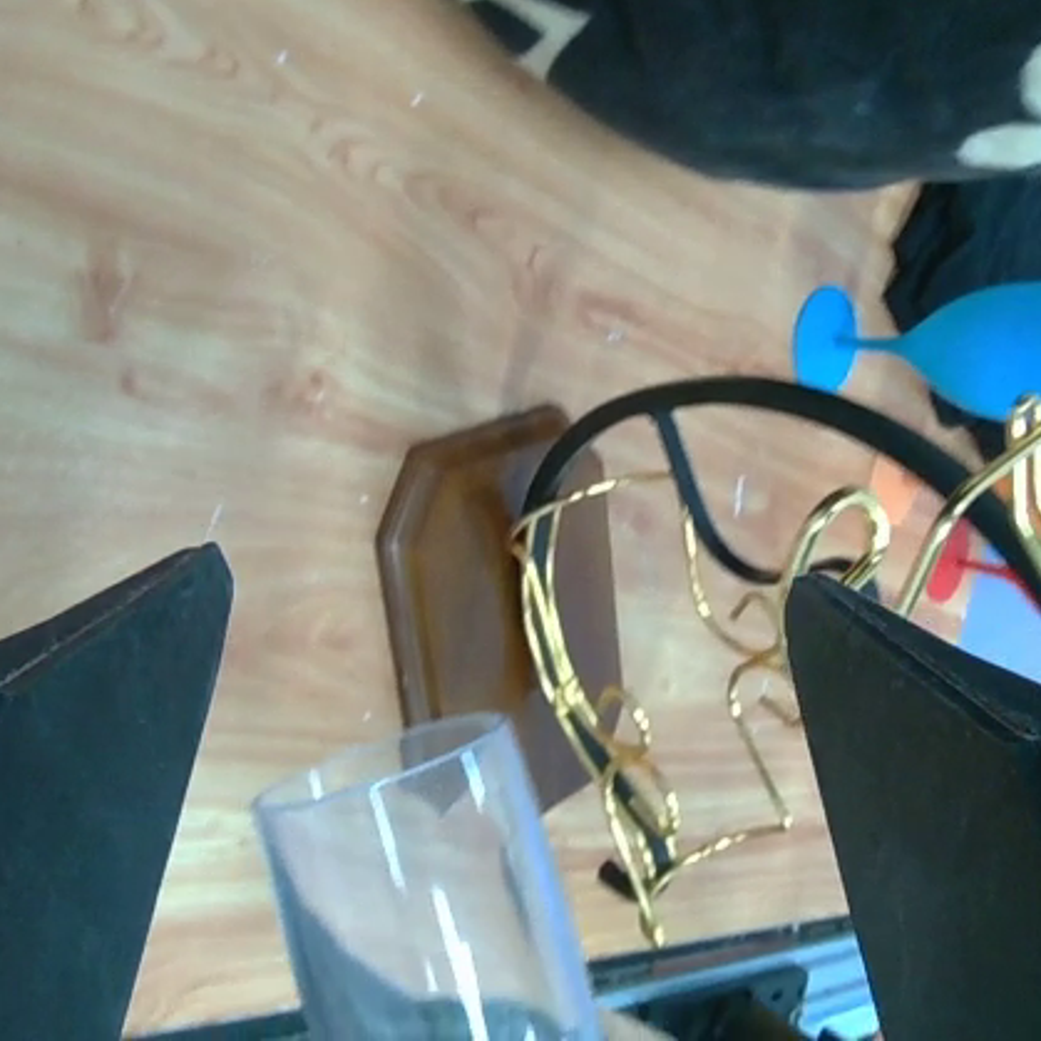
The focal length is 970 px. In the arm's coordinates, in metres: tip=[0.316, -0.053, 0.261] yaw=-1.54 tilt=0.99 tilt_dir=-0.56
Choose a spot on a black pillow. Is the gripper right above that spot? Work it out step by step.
Black pillow: at (783, 16)
Going straight down, the gripper lands at: (43, 438)
Error right in the image ≈ 0.169 m
Error up in the image ≈ 0.140 m
Image right, in the arm's axes = (cos(yaw), sin(yaw)) = (cos(-1.54), sin(-1.54)) = (0.031, -1.000)
Image up, in the arm's axes = (-sin(yaw), cos(yaw)) = (1.000, 0.031)
Move = error right · image right + error up · image up = 0.169 · (0.031, -1.000) + 0.140 · (1.000, 0.031) = (0.145, -0.165) m
Goal = tip + move = (0.316, -0.053) + (0.145, -0.165) = (0.461, -0.218) m
Length of the move = √(0.145² + (-0.165)²) = 0.220 m
Lined up (within 0.02 m)? 0.220 ≥ 0.02, so no
